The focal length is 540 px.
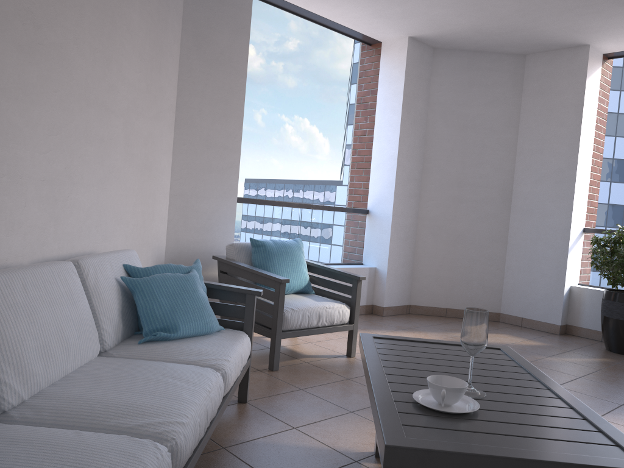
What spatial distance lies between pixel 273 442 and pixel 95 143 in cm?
164

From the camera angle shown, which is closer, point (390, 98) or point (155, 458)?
point (155, 458)

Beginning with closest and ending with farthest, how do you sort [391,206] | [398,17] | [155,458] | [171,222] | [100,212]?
[155,458], [100,212], [171,222], [398,17], [391,206]

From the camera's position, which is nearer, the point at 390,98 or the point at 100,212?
the point at 100,212

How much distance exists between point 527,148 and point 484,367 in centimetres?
419

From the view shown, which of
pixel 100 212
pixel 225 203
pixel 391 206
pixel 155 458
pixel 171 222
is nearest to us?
pixel 155 458

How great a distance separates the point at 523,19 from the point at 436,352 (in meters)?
3.72

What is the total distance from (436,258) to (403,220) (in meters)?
0.60

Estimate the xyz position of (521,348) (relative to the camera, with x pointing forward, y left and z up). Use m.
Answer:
(4.68, -1.81, -1.00)

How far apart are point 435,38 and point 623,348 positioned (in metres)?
3.44

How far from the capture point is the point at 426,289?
19.5 feet

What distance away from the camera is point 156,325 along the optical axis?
2343mm

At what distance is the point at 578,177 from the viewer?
17.8 ft

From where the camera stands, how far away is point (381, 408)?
62.4 inches

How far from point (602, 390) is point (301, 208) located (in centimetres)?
288

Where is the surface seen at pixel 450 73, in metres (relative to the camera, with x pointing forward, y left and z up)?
(5.84, -1.50, 1.74)

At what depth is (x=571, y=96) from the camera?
544 cm

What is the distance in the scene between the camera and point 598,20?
4.71 metres

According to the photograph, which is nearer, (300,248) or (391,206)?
(300,248)

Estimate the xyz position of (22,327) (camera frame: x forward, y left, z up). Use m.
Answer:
(1.64, 0.88, -0.28)

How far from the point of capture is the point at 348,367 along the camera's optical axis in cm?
366

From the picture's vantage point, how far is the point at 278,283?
341 cm

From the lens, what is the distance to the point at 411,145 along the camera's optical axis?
5718mm
